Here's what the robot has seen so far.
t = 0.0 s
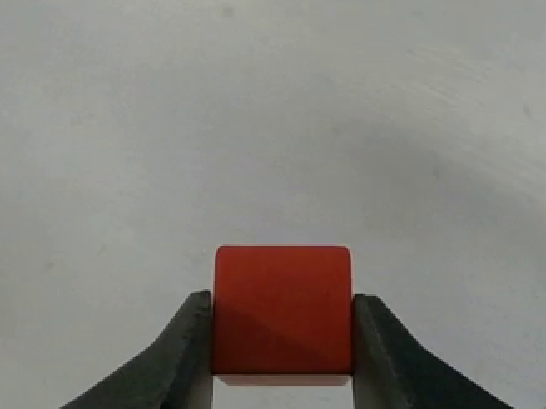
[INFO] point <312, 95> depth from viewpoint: 26.8 cm
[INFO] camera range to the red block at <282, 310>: 13.9 cm
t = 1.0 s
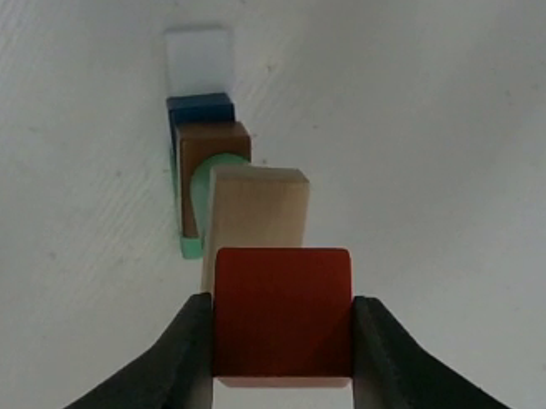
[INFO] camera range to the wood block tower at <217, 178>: 20.0 cm
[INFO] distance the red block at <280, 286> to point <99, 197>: 22.5 cm
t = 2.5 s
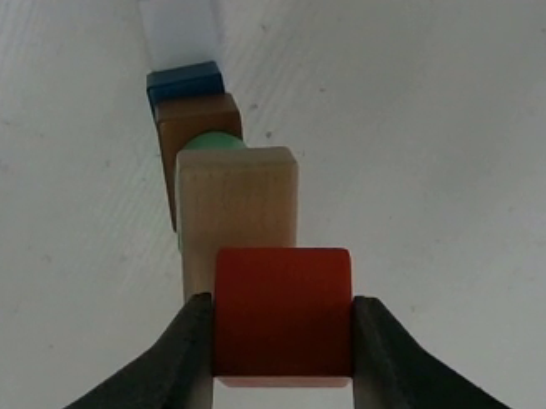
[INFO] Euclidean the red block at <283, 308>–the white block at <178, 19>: 18.2 cm
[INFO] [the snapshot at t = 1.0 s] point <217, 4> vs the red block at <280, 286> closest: The red block at <280, 286>
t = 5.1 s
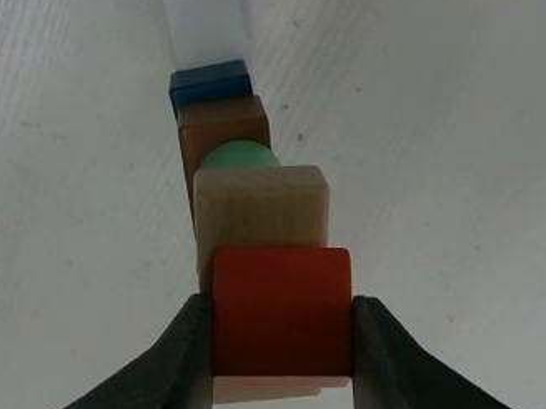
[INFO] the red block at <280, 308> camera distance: 13.8 cm
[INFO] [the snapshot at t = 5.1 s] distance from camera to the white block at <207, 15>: 26.7 cm
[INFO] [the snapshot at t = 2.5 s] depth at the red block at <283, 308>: 14.2 cm
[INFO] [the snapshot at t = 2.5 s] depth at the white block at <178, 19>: 28.5 cm
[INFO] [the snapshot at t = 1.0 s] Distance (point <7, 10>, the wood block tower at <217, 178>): 17.1 cm
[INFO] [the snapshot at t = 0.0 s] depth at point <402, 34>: 25.7 cm
